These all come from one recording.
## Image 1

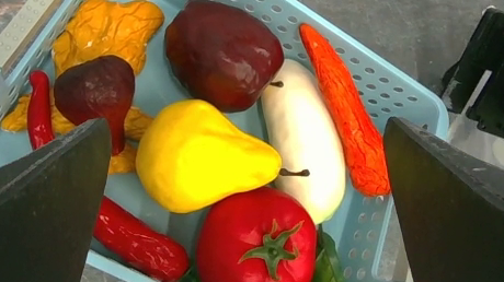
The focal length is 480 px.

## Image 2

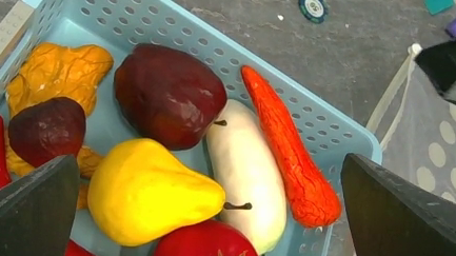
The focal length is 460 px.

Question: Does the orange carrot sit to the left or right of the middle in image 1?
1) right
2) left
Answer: 1)

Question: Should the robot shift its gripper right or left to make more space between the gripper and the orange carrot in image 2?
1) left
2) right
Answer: 1)

